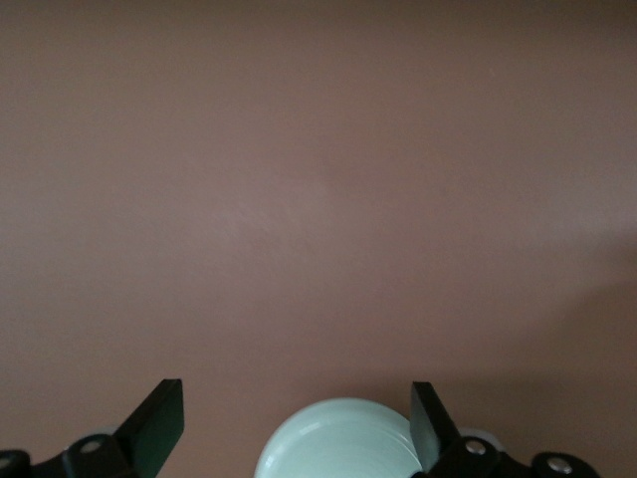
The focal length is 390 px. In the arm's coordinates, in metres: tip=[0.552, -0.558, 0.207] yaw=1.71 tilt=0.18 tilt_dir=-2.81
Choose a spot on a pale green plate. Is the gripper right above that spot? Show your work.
Pale green plate: pixel (339, 437)
Going straight down, the gripper lands at: (320, 325)
Gap right in the image ≈ 0.018 m
Gap up in the image ≈ -0.097 m
Image right, in the arm's axes = (cos(yaw), sin(yaw)) = (cos(1.71), sin(1.71)) = (-0.139, 0.990)
Image up, in the arm's axes = (-sin(yaw), cos(yaw)) = (-0.990, -0.139)
Move = gap right * image right + gap up * image up = 0.018 * (-0.139, 0.990) + (-0.097) * (-0.990, -0.139) = (0.094, 0.031) m
Goal = tip + move = (0.552, -0.558) + (0.094, 0.031) = (0.646, -0.527) m
Distance to move = sqrt(0.094^2 + 0.031^2) = 0.099 m
Lined up (within 0.02 m)? 0.099 >= 0.02, so no
